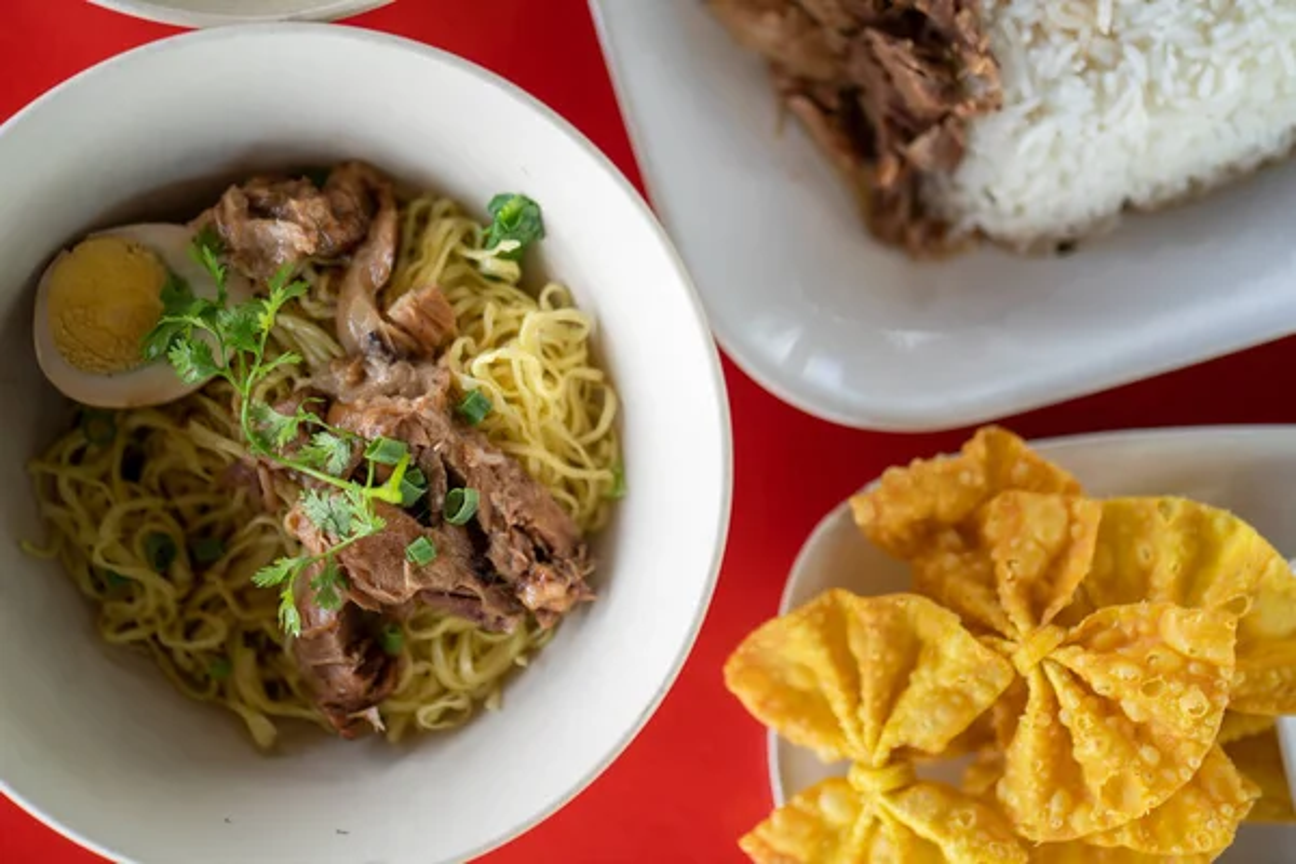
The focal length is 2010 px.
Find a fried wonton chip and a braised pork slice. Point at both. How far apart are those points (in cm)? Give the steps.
Fried wonton chip: at (1091, 675), depth: about 43.7 cm
Braised pork slice: at (478, 467), depth: about 41.4 cm
Gap in the image plane: about 13.9 cm
Depth gap = 43.7 - 41.4 = 2.3 cm
Total distance = sqrt(gap in the image plane^2 + depth gap^2) = sqrt(13.9^2 + 2.3^2) = 14.1 cm
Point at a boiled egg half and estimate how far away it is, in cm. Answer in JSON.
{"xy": [117, 314], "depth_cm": 41.4}
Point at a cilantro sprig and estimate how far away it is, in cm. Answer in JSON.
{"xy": [273, 430], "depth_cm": 41.0}
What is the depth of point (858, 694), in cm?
45.4
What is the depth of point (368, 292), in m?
0.425
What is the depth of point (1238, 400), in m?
0.497
